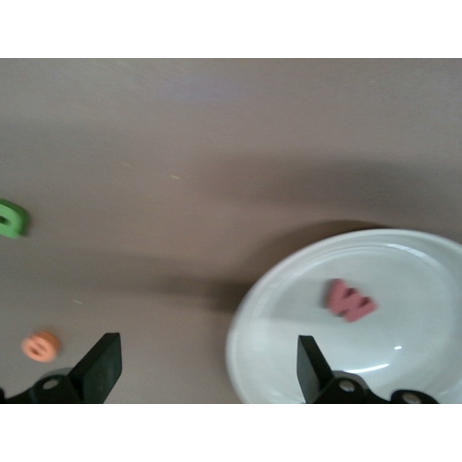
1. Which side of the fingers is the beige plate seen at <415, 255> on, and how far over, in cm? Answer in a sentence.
Centering the tool tip on the beige plate seen at <415, 255> calls for a sideways translation of 13.7 cm right.
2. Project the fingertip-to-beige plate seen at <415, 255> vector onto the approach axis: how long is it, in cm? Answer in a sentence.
The remaining forward travel before the fingers are even with the beige plate seen at <415, 255> is 4.3 cm.
